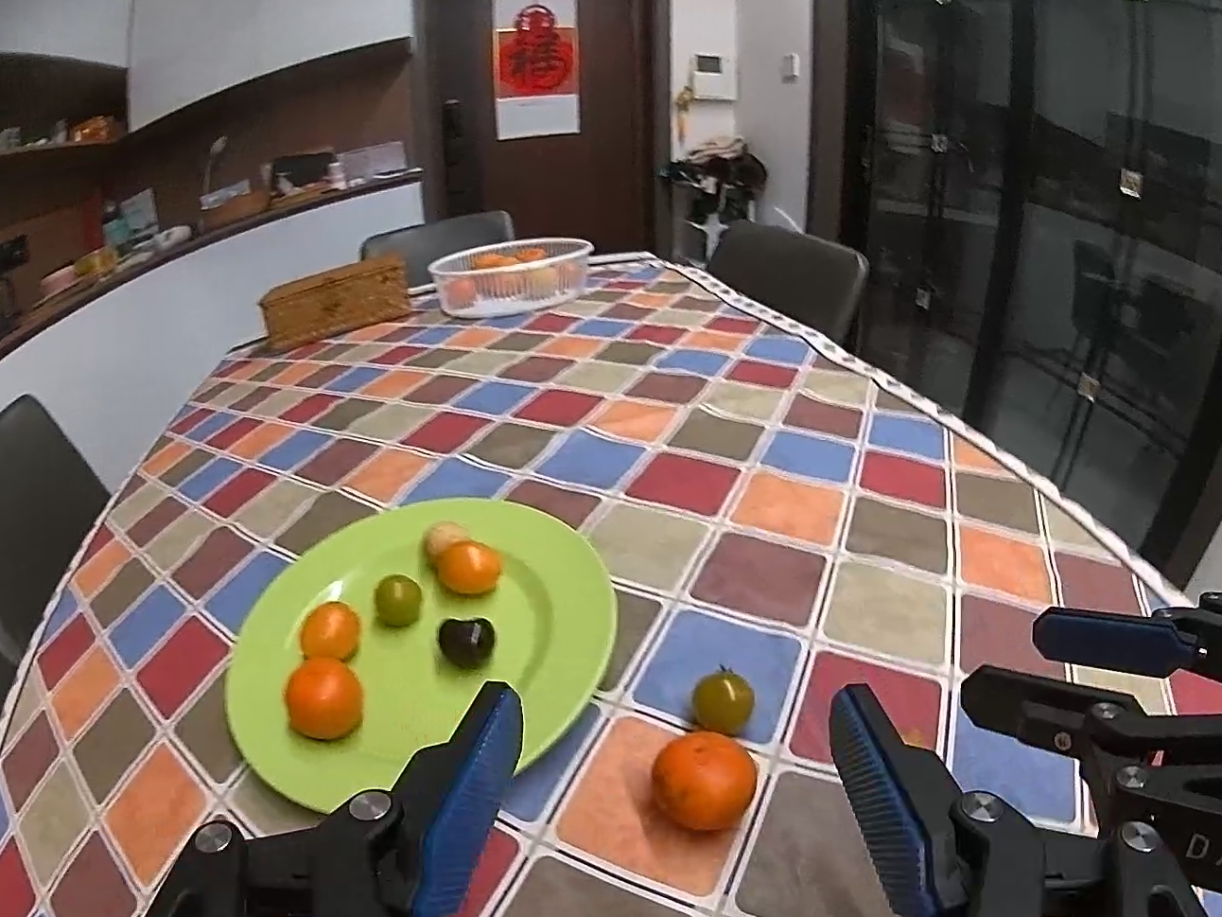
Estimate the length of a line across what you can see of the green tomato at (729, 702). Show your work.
True size ≈ 2.8 cm
Endpoints: (691, 694), (754, 708)
Size in pixels = sqrt((754 - 691)^2 + (708 - 694)^2) = 65 px
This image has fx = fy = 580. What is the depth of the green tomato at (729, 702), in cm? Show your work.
Distance = focal length * true size / size in pixels = 580 * 2.8 / 65 = 25.0 cm
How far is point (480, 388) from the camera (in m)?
0.559
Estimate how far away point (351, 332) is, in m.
0.783
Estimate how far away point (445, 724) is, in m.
0.246
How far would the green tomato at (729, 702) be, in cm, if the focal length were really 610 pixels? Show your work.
Distance = focal length * true size / size in pixels = 610 * 2.8 / 65 = 26.3 cm
